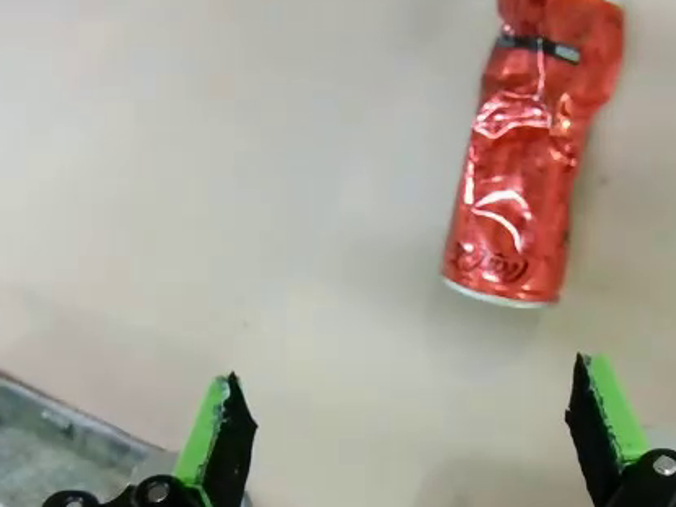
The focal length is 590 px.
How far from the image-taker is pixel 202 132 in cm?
30.8

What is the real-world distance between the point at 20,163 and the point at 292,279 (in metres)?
0.221

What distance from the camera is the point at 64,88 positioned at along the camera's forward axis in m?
0.342

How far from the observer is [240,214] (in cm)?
30.8

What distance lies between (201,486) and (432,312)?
7.34 inches

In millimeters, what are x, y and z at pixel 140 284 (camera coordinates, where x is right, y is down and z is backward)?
(-118, 19, -343)

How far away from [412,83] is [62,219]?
0.242 meters

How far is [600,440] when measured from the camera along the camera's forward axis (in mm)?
112

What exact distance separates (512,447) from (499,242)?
0.399 ft

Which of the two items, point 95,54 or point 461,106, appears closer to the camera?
point 461,106

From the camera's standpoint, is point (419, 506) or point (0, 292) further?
point (0, 292)

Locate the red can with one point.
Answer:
(533,165)

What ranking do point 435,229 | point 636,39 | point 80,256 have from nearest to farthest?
1. point 636,39
2. point 435,229
3. point 80,256

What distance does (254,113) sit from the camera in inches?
11.59

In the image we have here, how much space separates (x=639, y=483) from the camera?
89 millimetres

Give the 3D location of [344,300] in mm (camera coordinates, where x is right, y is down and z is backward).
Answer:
(3, 23, -294)

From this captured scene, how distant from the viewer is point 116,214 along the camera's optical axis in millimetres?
341

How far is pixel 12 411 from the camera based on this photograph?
378 millimetres
